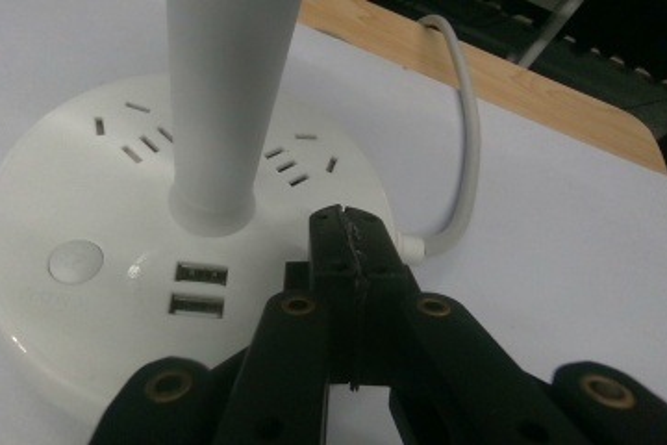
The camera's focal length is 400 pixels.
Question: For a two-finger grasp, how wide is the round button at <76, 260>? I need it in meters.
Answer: about 0.012 m

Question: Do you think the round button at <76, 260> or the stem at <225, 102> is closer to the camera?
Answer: the stem

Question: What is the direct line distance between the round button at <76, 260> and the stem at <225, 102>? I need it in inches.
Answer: about 2.2 in

